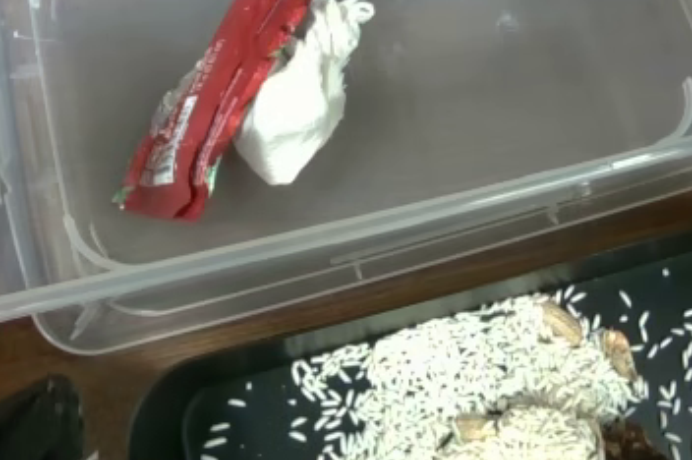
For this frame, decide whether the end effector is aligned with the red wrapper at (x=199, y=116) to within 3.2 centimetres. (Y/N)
N
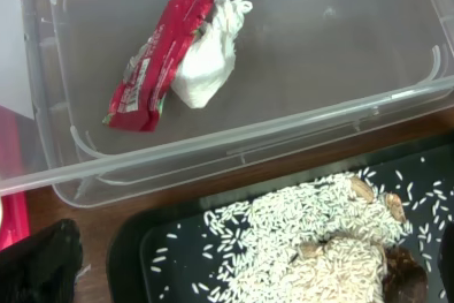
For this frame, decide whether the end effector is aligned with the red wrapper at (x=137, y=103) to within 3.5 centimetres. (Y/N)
N
